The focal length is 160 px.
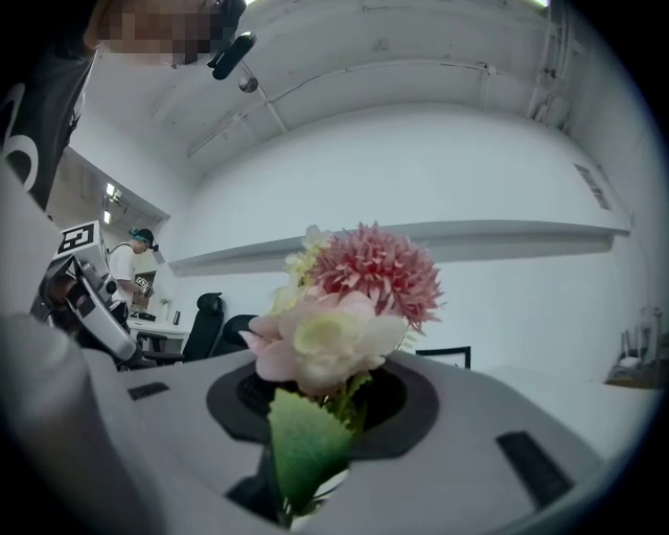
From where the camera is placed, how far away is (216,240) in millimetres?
1196

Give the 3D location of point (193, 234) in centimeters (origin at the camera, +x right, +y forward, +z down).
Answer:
(-148.0, 142.2, -35.0)

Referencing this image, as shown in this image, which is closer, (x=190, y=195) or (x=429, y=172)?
(x=429, y=172)

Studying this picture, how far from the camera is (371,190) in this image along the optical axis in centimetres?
85.8

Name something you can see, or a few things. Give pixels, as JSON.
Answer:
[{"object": "blooms", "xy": [345, 298]}]

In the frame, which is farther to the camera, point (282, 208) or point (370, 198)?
point (282, 208)

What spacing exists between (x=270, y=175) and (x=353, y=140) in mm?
781

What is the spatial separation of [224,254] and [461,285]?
164.1 centimetres

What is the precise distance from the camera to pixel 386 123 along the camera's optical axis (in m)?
1.068

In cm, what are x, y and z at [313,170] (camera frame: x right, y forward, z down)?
(-11.4, 108.8, -72.2)

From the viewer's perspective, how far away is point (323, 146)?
1.173m

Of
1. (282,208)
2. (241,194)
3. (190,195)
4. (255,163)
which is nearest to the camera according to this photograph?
(282,208)

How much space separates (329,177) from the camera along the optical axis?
1007 millimetres

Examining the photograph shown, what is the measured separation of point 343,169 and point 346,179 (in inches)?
4.28

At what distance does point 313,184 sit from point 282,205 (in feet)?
0.847

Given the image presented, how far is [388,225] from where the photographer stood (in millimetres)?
750

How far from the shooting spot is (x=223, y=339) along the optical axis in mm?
750

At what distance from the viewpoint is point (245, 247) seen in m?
1.053
